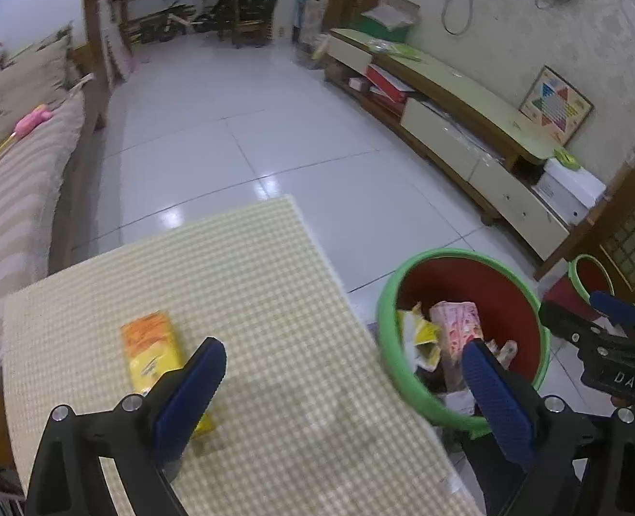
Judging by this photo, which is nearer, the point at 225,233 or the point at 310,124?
the point at 225,233

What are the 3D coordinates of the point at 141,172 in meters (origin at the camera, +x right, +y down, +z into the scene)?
(-0.809, -0.384, 1.142)

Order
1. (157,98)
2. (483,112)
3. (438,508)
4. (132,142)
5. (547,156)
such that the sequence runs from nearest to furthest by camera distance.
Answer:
(438,508) → (547,156) → (483,112) → (132,142) → (157,98)

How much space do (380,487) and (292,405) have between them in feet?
0.424

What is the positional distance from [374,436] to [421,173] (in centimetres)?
123.5

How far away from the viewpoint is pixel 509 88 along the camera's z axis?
105.3 centimetres

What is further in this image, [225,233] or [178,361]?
[225,233]

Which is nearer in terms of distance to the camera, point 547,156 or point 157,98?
point 547,156

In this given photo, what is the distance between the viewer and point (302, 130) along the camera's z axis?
55.02 inches

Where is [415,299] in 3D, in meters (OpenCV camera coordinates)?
(0.142, 0.061, 0.410)

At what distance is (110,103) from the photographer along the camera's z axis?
63.57 inches

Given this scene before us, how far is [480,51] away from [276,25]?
2.150m

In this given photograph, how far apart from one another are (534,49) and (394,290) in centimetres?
142.5

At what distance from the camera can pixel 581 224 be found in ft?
2.377

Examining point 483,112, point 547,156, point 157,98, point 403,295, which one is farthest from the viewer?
point 157,98

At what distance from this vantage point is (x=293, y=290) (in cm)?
36.2

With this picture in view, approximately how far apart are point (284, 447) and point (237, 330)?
140 mm

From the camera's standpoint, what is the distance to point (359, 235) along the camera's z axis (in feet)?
3.349

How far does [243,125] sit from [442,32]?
1250 millimetres

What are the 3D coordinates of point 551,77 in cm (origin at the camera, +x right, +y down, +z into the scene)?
(100.5, -81.1, 81.3)

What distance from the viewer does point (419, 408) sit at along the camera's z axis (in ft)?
0.888

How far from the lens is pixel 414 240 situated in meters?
1.029

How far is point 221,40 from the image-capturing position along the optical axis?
2.557m
